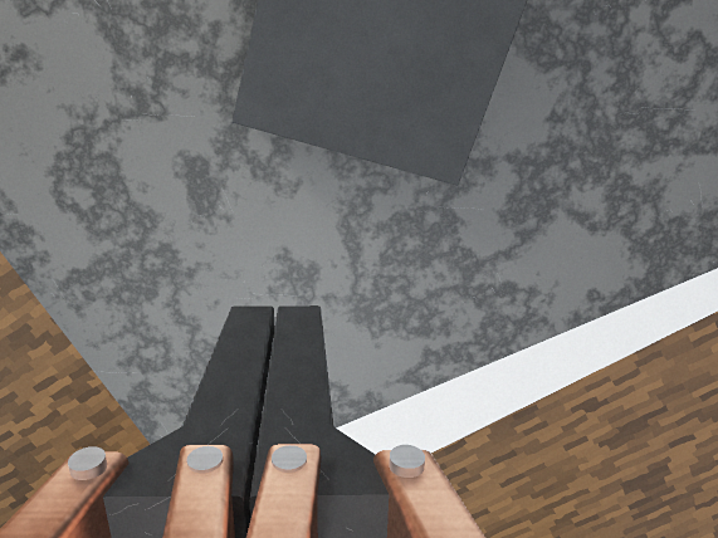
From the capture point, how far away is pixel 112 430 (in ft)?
4.858

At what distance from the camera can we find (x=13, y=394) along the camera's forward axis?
4.683 feet

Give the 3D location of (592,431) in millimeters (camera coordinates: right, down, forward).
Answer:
(588, 411, 1545)

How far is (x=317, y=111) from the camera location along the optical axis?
1.303ft

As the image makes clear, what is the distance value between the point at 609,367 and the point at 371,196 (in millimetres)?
1196

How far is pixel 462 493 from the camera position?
1605 mm

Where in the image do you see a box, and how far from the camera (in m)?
(380, 65), 0.389 m

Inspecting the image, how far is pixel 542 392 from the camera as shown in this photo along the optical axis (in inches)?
21.80

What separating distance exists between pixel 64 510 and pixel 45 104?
17.49 inches

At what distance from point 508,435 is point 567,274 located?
1.129m

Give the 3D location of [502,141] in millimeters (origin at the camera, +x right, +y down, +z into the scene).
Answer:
(108, -96, 465)

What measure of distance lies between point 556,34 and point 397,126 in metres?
0.138

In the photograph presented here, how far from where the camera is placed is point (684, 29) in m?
0.442

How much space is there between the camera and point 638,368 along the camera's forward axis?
4.855 feet

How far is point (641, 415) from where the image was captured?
5.028ft
